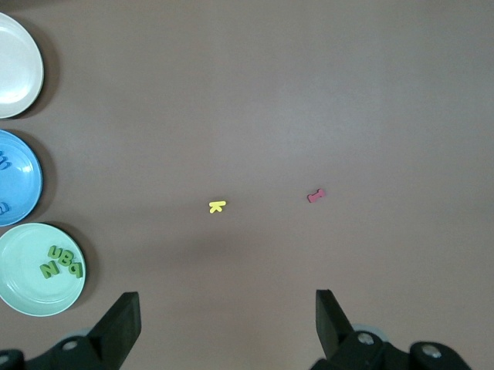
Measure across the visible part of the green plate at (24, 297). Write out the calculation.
Actual size ≈ 19.9 cm
Opposite edges: (43, 223), (43, 316)
Size in the image = 316 - 223 = 93 px
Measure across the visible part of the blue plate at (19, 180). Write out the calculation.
Actual size ≈ 16.2 cm
Opposite edges: (21, 139), (21, 220)
Size in the image = 220 - 139 = 81 px
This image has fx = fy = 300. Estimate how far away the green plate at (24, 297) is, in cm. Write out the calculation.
Distance = focal length · actual size / size in the image = 300 · 19.9 / 93 = 64.2 cm
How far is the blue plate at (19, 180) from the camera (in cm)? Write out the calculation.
Distance = focal length · actual size / size in the image = 300 · 16.2 / 81 = 60.0 cm
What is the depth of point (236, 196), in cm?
60.4
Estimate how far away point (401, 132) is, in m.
0.580
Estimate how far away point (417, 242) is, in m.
0.602
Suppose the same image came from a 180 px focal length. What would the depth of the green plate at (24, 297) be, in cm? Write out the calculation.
Distance = focal length · actual size / size in the image = 180 · 19.9 / 93 = 38.5 cm
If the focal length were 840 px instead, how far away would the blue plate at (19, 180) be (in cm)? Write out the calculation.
Distance = focal length · actual size / size in the image = 840 · 16.2 / 81 = 168.0 cm
